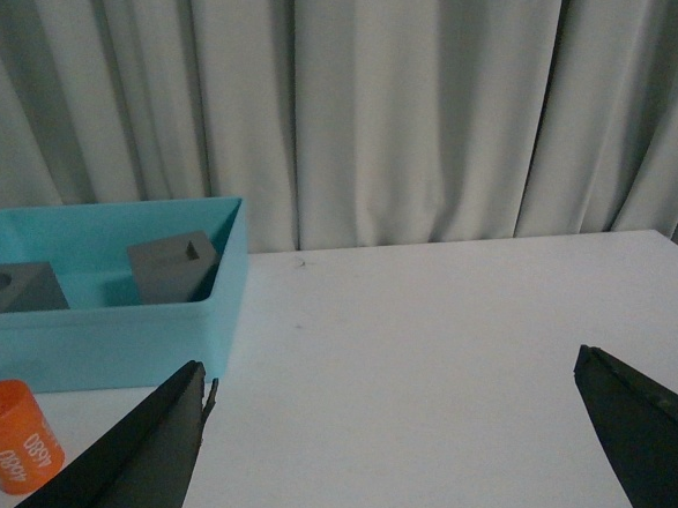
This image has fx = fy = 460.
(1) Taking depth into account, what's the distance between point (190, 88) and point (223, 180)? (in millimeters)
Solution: 118
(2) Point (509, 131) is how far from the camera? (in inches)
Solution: 23.1
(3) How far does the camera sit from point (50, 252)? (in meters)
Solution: 0.606
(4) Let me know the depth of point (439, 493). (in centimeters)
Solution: 34.9
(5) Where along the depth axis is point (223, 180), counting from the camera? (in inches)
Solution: 23.6
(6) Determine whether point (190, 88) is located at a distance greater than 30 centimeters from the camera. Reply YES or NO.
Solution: YES.
